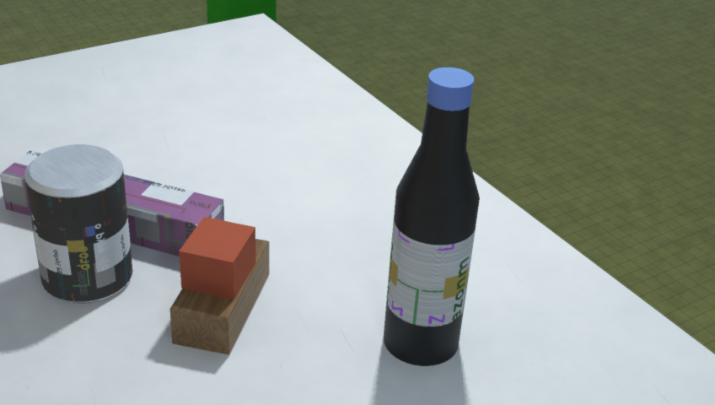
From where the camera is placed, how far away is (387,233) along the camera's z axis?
35.63 inches

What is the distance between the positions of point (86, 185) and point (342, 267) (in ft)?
0.763

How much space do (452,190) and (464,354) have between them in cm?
15.9

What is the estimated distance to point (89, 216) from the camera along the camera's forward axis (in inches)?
29.70

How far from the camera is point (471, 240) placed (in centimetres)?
71.4

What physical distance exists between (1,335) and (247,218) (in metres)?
0.244

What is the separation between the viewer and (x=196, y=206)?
0.855m

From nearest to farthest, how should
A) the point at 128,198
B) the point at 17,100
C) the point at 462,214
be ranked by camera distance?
the point at 462,214
the point at 128,198
the point at 17,100

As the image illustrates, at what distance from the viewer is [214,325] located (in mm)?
745

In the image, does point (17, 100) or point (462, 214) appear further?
point (17, 100)

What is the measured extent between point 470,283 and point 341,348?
14.0 centimetres

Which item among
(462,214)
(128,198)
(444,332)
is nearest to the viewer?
(462,214)

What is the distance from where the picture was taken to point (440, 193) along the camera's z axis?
680 millimetres

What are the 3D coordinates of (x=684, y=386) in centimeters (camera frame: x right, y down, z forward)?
(25.0, 14.0, 75.8)

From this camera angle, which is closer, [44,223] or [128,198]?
[44,223]

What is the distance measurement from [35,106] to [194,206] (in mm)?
313

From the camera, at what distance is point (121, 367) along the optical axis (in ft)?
2.438

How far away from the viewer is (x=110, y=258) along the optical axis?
0.786 m

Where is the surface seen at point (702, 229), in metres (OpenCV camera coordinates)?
(0.904, 0.070, 2.597)

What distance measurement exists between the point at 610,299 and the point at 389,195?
23.5 centimetres

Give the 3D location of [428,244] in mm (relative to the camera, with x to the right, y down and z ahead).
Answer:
(50, 29, 698)

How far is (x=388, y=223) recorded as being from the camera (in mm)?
919
